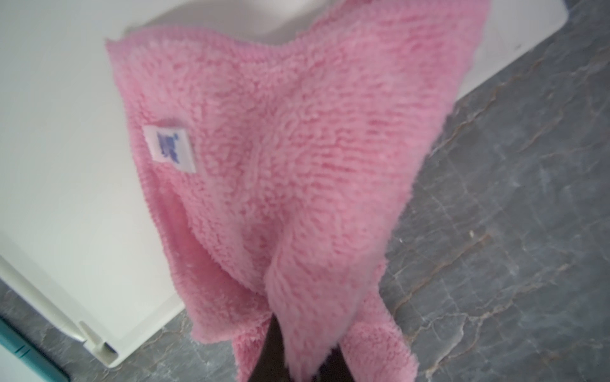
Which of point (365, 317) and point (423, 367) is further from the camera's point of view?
point (423, 367)

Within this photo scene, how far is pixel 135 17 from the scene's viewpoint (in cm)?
7.8

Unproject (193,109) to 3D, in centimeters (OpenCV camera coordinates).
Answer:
(-3.3, -2.3, 6.6)

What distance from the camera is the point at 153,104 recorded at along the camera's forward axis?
0.072 meters

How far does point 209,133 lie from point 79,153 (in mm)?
68

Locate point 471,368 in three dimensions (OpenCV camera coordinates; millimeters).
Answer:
(95, 94, 119)

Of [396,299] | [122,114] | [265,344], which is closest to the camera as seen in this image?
[265,344]

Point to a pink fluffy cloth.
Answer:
(297, 165)

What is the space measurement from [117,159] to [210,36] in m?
0.065

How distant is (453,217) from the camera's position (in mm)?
101

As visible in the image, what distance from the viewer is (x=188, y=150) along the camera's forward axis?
0.072 m

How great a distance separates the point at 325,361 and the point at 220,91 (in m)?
0.079

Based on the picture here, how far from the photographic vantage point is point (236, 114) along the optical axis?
0.218 ft

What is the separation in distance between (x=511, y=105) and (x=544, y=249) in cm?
6.9

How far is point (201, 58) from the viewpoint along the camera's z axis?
2.50 inches

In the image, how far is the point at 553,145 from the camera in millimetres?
94

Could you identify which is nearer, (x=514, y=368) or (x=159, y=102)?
(x=159, y=102)

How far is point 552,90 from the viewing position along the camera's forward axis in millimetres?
90
